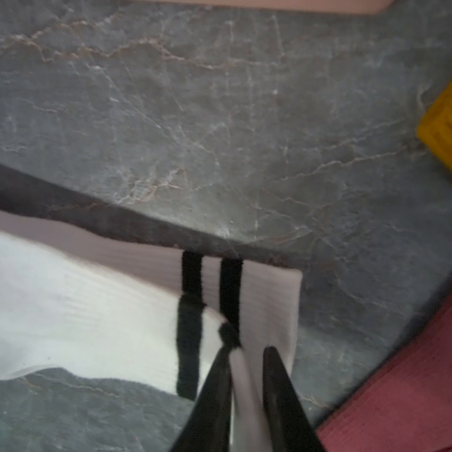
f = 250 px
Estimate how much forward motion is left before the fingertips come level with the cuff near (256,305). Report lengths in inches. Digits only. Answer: 0.9
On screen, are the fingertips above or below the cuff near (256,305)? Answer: below
